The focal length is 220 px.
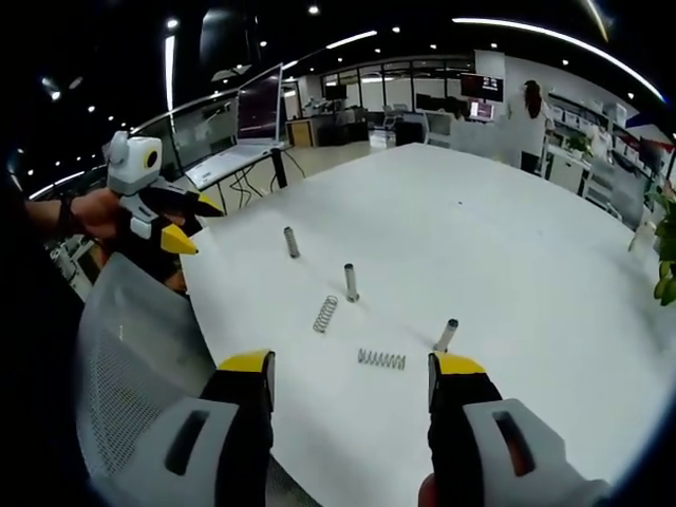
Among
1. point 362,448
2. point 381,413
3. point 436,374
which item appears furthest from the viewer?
point 381,413

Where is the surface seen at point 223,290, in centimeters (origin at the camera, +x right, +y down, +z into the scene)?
(-21.3, 5.7, 34.3)

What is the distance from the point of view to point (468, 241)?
37.4 cm

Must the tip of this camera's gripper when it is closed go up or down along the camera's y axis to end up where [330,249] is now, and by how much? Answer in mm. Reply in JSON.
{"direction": "up", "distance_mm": 77}

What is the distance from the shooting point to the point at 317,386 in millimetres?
213

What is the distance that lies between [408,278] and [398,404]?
0.184 metres

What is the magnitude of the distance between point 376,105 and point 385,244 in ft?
20.045

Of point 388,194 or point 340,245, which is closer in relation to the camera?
point 340,245

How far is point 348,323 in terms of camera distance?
0.901 feet

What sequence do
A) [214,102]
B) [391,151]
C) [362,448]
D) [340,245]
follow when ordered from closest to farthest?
[362,448], [340,245], [391,151], [214,102]

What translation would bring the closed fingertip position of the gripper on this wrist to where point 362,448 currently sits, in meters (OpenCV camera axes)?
(0.011, 0.119, 0.029)

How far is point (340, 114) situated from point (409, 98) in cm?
189.0

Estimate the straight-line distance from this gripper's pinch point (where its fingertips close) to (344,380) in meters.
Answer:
0.115

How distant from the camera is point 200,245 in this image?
18.69 inches

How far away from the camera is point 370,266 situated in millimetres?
353

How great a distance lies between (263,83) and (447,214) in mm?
632

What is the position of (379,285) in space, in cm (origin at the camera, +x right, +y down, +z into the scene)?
(4.7, 4.0, 31.8)

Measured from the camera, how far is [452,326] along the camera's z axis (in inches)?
7.43

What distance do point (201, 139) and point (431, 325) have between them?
6.343 meters

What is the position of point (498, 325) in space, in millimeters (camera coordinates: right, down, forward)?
(198, 89, 235)

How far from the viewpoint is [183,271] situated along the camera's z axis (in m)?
0.401

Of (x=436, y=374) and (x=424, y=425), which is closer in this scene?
(x=436, y=374)

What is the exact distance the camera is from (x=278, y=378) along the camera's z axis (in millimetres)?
221

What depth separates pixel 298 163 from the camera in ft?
12.677

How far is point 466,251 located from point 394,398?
275mm

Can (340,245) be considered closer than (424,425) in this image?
No

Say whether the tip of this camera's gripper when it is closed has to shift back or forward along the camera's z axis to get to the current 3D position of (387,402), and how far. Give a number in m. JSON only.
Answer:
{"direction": "forward", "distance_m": 0.065}
